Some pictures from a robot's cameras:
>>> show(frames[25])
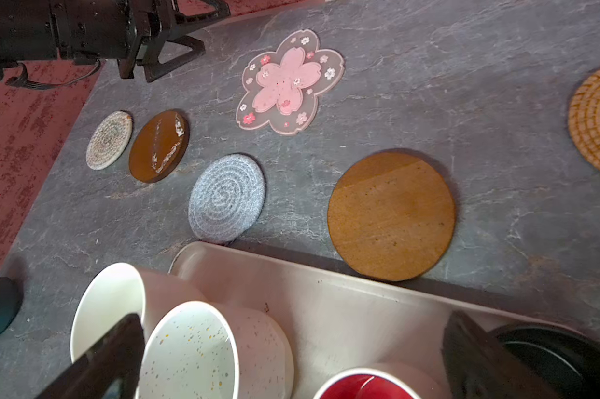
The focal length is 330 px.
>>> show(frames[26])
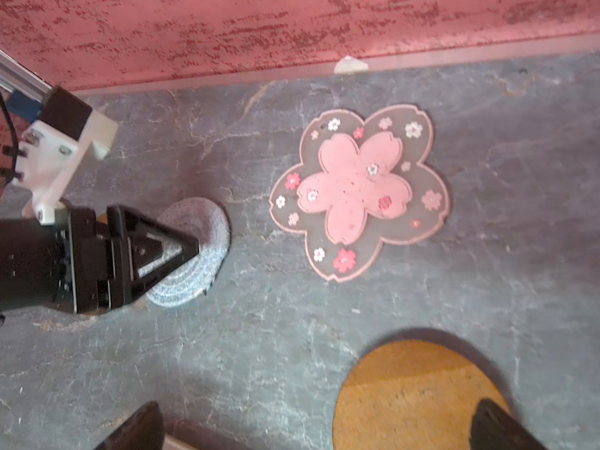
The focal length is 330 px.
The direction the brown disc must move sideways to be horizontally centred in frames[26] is left.
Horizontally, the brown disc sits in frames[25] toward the right.
